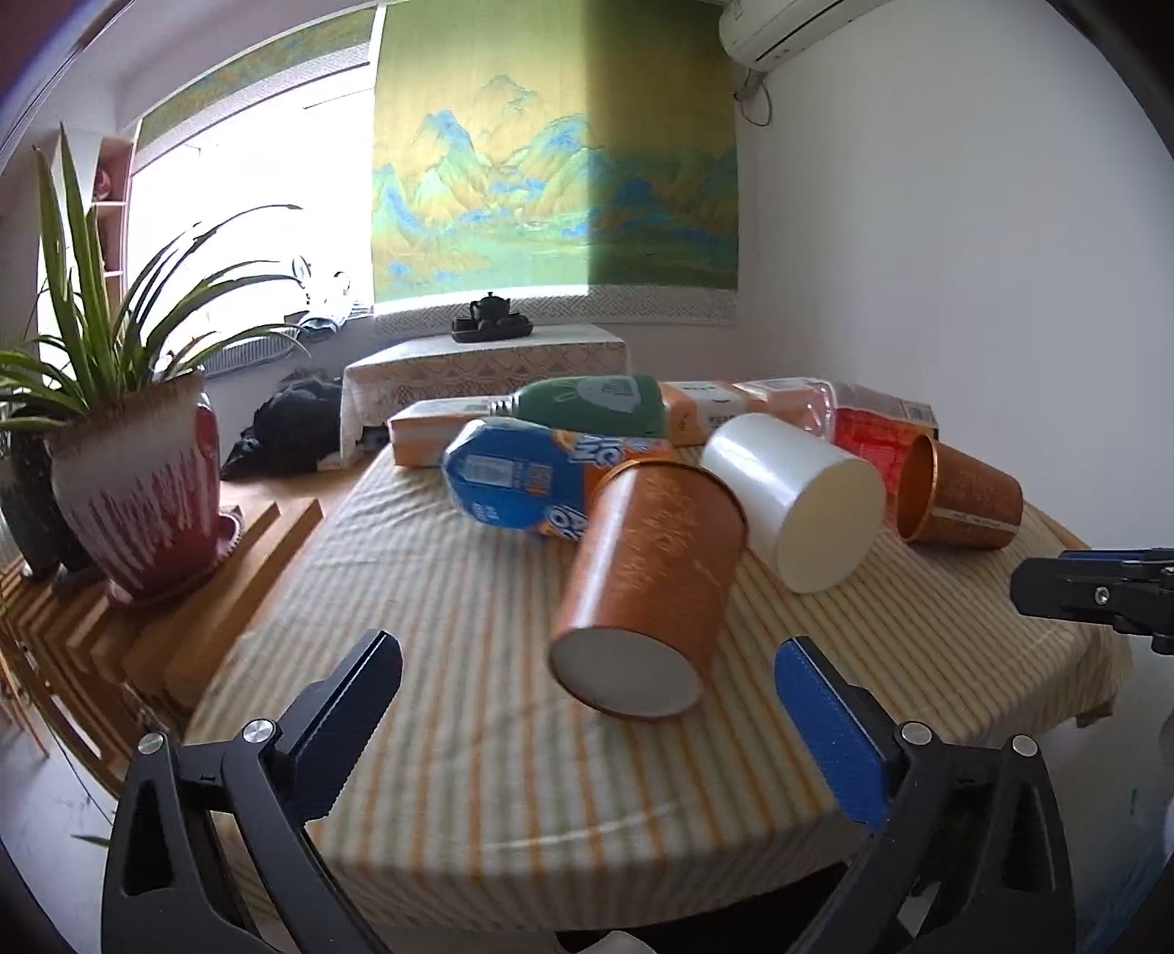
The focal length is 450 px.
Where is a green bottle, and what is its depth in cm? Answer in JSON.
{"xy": [593, 404], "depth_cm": 29.9}
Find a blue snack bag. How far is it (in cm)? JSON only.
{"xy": [514, 481], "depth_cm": 23.3}
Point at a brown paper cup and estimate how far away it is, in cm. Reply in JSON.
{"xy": [649, 580], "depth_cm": 13.6}
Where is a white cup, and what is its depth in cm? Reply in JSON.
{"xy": [795, 500], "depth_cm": 18.0}
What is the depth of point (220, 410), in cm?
152.5
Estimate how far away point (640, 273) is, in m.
1.575
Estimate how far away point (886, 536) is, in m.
0.255
